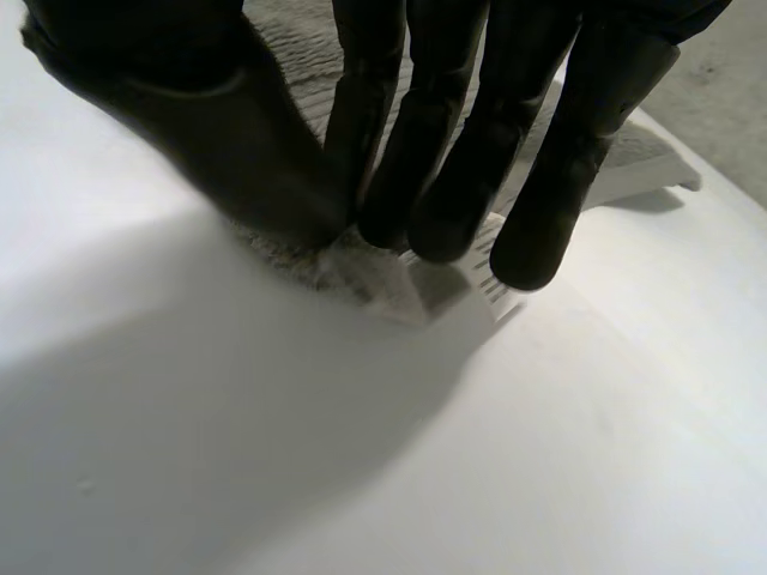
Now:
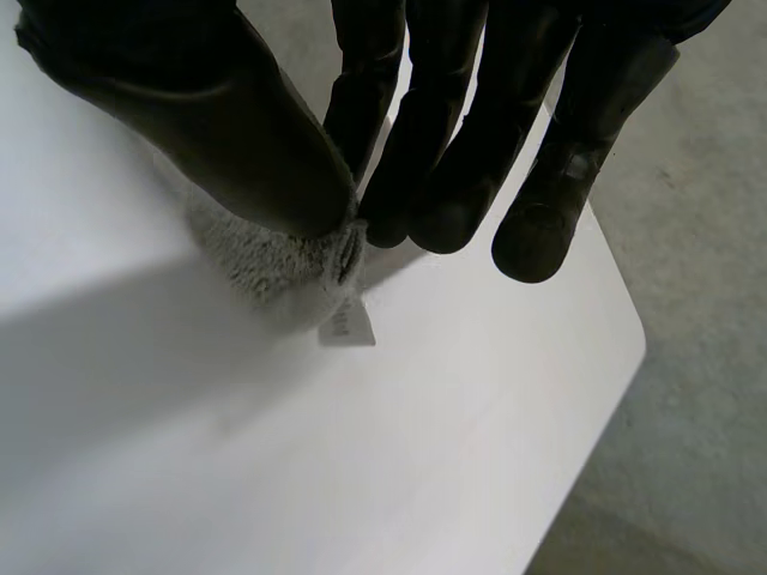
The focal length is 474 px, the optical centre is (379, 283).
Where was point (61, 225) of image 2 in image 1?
[316, 398]
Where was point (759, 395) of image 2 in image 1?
out of view
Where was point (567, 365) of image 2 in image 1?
out of view
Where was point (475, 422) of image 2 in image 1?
out of view
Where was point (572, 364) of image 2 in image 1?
out of view
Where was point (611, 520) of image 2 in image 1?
out of view
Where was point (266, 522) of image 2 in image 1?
out of view
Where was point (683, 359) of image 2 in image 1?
out of view
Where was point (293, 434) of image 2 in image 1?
out of view
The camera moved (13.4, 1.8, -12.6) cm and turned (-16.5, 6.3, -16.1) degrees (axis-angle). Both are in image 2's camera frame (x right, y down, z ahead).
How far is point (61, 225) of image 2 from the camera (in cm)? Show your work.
Same point in image 1: (316, 398)
Lens distortion: small
Without the rotation = (316, 398) rotated by (16.5, -6.3, 16.1) degrees = (254, 233)
Disparity in x = 254 - 61 = 193 px
Pixels from centre = 254 - 379 = -125 px
Depth = (focal length * move right - pixels from centre * move ahead) / disparity = (474 * 13.4 - (-125) * (-12.6)) / 193 = (6351.6 - 1575) / 193 = 4776.6 / 193 = 24.7 cm
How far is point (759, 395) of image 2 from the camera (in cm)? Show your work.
Same point in image 1: out of view, so can't triangulate
Depth by eye: about 65.9 cm
